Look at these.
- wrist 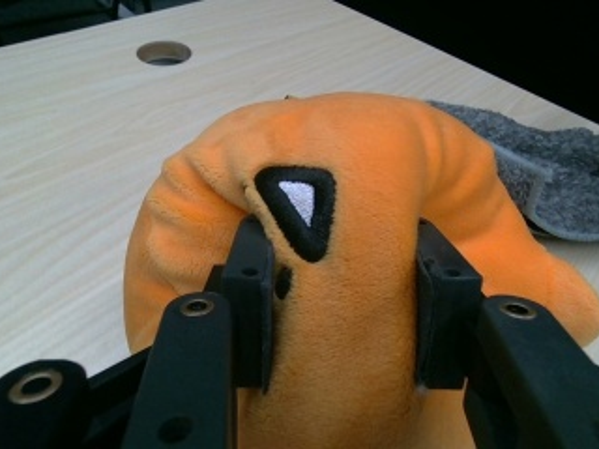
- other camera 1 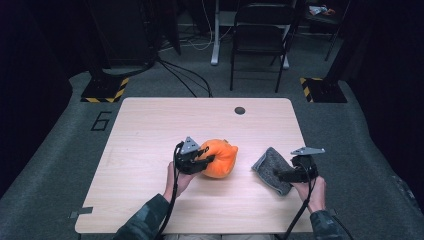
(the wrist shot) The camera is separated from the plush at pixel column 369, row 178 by 9.1 centimetres.
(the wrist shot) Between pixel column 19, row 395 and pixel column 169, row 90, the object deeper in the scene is pixel column 169, row 90.
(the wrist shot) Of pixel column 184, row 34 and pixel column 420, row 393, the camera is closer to pixel column 420, row 393.
